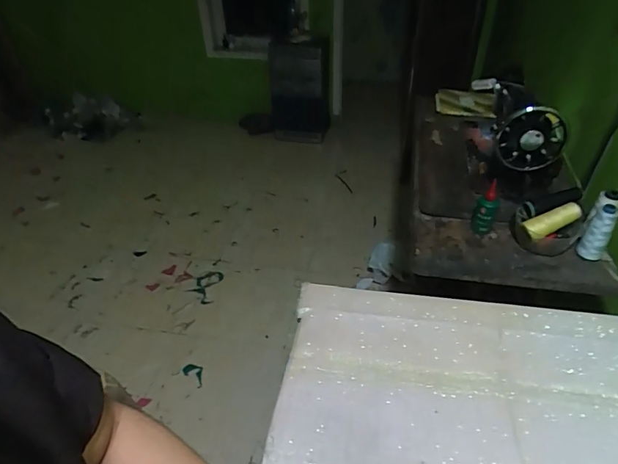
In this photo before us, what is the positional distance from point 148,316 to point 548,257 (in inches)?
55.57

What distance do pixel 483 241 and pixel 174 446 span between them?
67.3 cm

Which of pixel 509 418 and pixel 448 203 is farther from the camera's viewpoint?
pixel 448 203

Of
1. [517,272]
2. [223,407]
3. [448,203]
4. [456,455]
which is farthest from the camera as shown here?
[223,407]

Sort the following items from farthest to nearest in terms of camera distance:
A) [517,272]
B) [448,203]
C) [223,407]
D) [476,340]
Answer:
[223,407]
[448,203]
[517,272]
[476,340]

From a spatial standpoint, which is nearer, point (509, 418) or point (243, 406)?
point (509, 418)

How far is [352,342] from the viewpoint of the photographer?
66.5cm

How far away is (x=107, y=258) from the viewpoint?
6.068ft

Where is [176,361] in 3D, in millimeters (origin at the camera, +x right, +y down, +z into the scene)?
(-466, 457, 1543)

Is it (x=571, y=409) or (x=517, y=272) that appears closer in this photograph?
(x=571, y=409)

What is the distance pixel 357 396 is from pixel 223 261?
1.371 meters

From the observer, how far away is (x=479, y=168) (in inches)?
36.85

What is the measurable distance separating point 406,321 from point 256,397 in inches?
35.54

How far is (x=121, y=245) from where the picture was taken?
1.926 metres

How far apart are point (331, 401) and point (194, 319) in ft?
3.832

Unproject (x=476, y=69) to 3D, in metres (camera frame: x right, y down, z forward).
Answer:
(0.851, -0.823, 2.109)

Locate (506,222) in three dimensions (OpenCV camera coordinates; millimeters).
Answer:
(412, -19, 865)

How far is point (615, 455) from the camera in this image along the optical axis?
50.3 cm

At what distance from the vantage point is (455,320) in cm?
67.4

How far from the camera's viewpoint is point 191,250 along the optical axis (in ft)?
6.375

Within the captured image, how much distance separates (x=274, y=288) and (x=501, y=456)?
4.373 ft

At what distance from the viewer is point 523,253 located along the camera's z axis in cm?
80.0

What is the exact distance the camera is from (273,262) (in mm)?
1911
